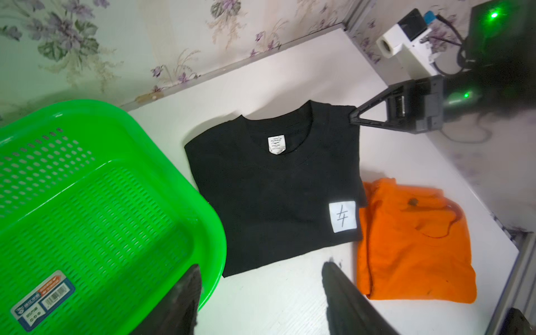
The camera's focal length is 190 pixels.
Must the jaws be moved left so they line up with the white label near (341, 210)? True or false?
False.

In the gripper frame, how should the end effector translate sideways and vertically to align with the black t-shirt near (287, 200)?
4.0 centimeters to the right and 11.3 centimeters down.

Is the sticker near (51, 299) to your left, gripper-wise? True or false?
True.

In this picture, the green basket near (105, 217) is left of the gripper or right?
Left.

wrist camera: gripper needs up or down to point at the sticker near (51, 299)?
Down.

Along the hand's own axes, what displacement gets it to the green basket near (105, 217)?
22.8 centimeters to the left, 9.5 centimeters down and 14.6 centimeters forward.

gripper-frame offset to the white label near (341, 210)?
14.3 centimeters to the right, 14.1 centimeters down and 21.5 centimeters forward.

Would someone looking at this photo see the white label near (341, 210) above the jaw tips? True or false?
True.

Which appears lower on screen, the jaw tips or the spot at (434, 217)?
The jaw tips.

